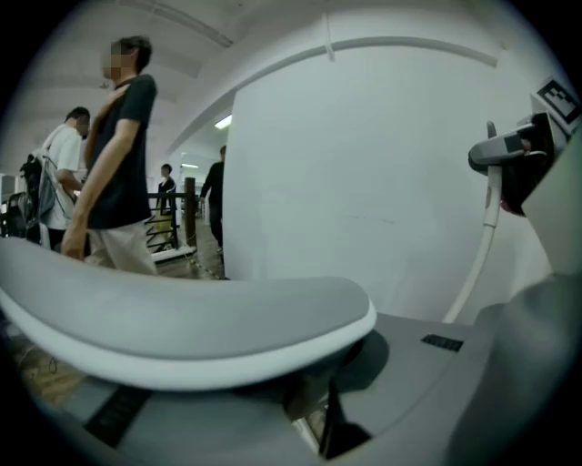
real distance the spot at pixel (416, 263) to the spot at pixel (280, 104): 1.32 metres.
further back: the spot at pixel (228, 157) or the spot at pixel (280, 104): The spot at pixel (228, 157).
Euclidean the spot at pixel (257, 206)–the spot at pixel (370, 268): 0.84 metres.
front-most of the spot at pixel (186, 193), the spot at pixel (292, 237): The spot at pixel (292, 237).
camera depth of the spot at pixel (257, 206): 0.99 metres.
the spot at pixel (416, 263) z distance from camera: 0.53 metres.
distance from camera to the spot at pixel (370, 268): 0.66 metres.
